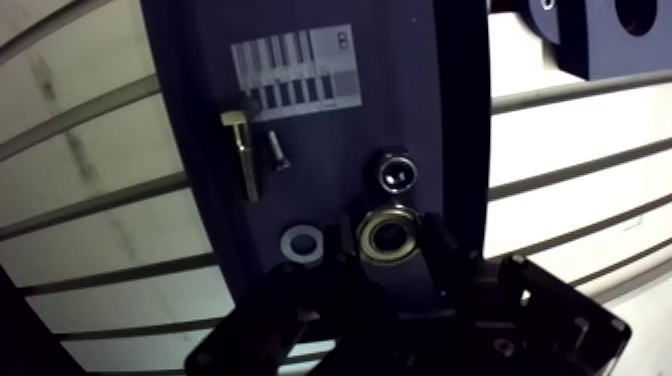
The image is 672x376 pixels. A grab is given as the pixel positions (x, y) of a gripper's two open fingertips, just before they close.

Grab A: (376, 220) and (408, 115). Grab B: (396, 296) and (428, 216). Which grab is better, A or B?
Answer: A

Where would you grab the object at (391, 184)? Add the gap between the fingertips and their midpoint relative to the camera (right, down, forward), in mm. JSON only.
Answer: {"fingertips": [[350, 189], [433, 148]], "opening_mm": 43, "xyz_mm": [32, -11, 174]}

